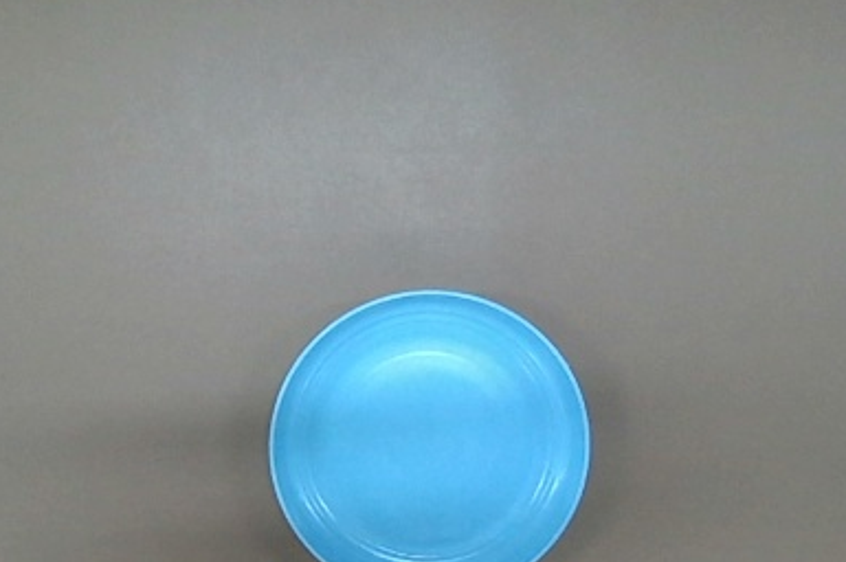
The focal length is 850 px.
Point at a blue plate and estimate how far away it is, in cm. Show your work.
Pixel: (429, 424)
Opposite edges: (271, 445), (587, 445)
Apparent span = 587 - 271 = 316 px
Physical span ≈ 19.5 cm
Depth = focal length * physical span / apparent span = 850 * 19.5 / 316 = 52.5 cm
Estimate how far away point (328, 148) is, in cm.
52.3
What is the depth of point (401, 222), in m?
0.529
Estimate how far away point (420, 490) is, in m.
0.551
